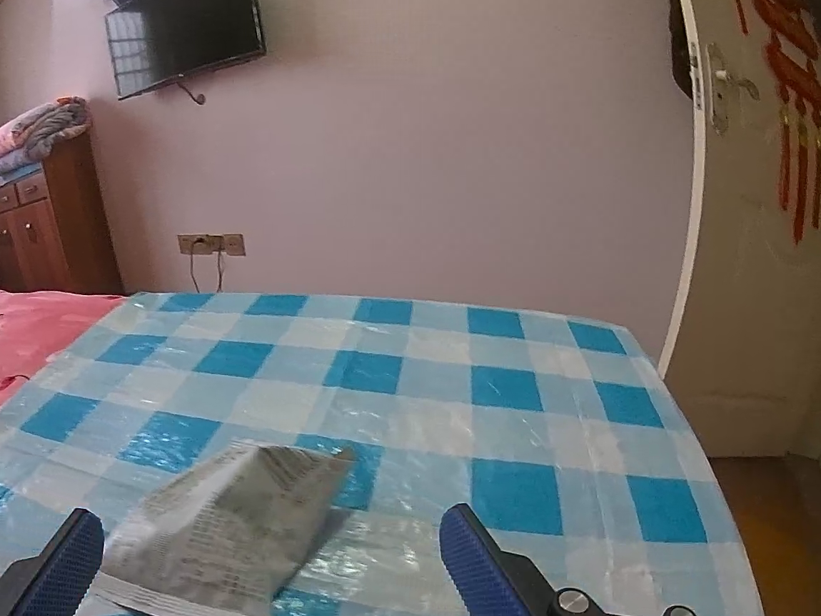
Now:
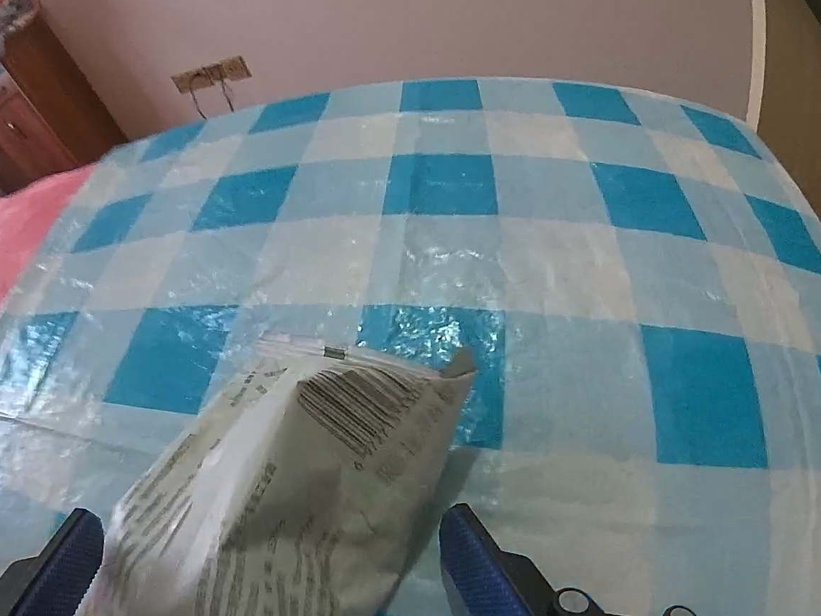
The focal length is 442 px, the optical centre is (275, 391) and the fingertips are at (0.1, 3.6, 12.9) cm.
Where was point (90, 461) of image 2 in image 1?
[100, 490]
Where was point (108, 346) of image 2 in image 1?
[123, 426]
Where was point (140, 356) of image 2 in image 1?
[148, 437]
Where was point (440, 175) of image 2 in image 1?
[366, 367]
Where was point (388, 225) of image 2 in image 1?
[324, 392]
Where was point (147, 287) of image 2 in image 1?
[157, 398]
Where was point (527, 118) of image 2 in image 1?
[439, 334]
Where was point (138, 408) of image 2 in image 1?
[142, 465]
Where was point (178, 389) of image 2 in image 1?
[173, 459]
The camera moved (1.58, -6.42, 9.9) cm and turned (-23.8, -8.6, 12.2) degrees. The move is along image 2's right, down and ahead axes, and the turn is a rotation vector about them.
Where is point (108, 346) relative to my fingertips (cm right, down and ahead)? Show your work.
In image 1: (123, 426)
Lens distortion: too large to triangulate
Depth: about 21.9 cm
Right of the camera: about -8.8 cm
Down from the camera: about -2.4 cm
From the fingertips = (right, down, depth) - fingertips = (-8.8, -2.4, 21.9) - (0.1, 3.6, 12.9) = (-8.9, -6.0, 9.0) cm
Between the fingers? no
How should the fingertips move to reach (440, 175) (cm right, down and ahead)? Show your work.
In image 1: (366, 367)
Lens distortion: too large to triangulate
Depth: about 19.8 cm
Right of the camera: about 8.6 cm
Down from the camera: about -11.2 cm
From the fingertips = (right, down, depth) - fingertips = (8.6, -11.2, 19.8) - (0.1, 3.6, 12.9) = (8.5, -14.8, 6.9) cm
Between the fingers? no
